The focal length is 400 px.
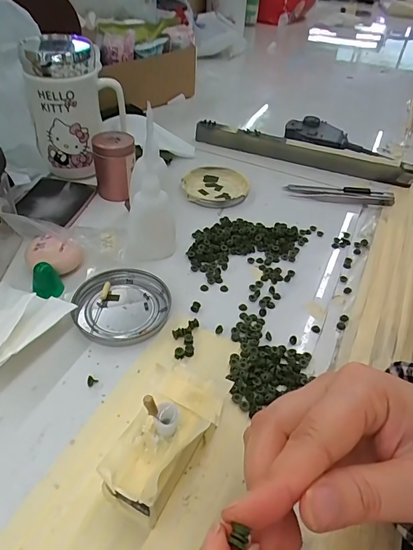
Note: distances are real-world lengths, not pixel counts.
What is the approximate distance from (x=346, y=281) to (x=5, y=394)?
298mm

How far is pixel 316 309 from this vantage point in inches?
13.78

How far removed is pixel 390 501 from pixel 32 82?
45.7 centimetres

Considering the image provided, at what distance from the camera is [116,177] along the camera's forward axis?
1.445 ft

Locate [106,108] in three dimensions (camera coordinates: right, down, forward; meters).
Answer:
(-0.118, -0.195, 0.468)

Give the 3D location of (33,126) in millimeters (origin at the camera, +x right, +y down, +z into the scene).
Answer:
(-193, -167, 448)

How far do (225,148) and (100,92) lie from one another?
18.7 centimetres

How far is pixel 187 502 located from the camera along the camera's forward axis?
0.23m

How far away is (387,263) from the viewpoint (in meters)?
0.40

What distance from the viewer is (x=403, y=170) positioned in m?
0.51

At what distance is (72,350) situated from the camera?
11.81 inches

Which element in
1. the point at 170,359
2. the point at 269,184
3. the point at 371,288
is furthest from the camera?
the point at 269,184

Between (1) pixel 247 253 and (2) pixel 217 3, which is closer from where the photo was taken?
(1) pixel 247 253

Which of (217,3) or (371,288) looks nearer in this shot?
(371,288)

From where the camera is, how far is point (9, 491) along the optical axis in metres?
0.23

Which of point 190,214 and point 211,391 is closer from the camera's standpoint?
point 211,391

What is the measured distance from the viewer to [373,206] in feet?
1.56

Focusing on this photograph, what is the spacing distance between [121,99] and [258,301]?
283 mm

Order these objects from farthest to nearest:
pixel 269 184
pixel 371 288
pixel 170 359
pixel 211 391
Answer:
1. pixel 269 184
2. pixel 371 288
3. pixel 170 359
4. pixel 211 391

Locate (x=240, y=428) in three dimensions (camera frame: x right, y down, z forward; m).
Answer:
(0.023, 0.102, 0.266)

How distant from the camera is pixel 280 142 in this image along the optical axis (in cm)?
53.9

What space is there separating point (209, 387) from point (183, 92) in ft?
1.98

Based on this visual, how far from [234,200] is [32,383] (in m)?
0.29
